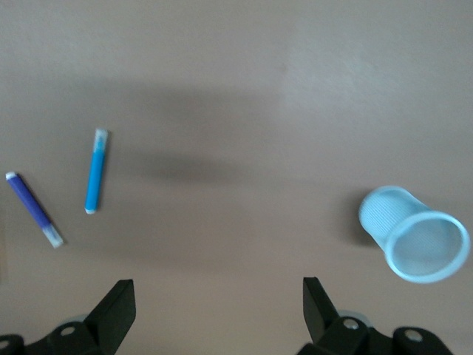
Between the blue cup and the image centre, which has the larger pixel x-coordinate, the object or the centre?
The object
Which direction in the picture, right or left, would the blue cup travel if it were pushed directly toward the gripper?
Left
